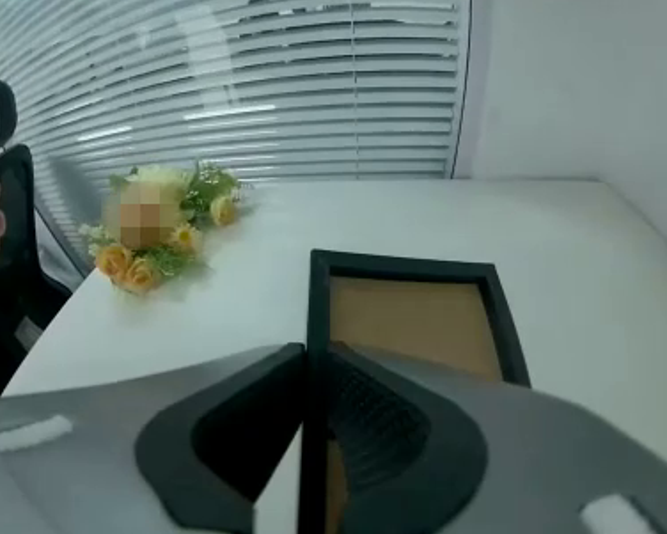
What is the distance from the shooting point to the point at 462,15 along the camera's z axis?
0.252m

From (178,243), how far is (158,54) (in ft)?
1.080

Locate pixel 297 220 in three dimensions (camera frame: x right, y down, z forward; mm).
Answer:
(-47, -59, 342)

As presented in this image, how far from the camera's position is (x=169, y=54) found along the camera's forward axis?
0.967 feet

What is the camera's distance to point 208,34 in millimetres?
278

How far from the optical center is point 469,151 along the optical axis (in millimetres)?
370

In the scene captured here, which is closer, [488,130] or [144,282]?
[144,282]

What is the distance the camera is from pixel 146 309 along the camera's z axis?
0.254 metres

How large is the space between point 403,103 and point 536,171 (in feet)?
0.855

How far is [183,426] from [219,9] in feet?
1.528

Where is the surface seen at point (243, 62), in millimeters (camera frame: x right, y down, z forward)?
(-133, -300, 311)

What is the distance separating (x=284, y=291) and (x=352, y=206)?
0.158 m

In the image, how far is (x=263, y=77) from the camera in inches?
12.80

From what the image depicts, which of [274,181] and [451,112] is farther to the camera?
[274,181]

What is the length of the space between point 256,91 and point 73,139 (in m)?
0.471

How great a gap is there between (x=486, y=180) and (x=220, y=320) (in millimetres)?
423

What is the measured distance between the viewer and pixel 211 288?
272 millimetres

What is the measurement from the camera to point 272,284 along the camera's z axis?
27.1cm

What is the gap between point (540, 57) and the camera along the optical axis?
0.844ft

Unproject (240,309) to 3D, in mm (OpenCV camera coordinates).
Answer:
(-88, 43, 252)
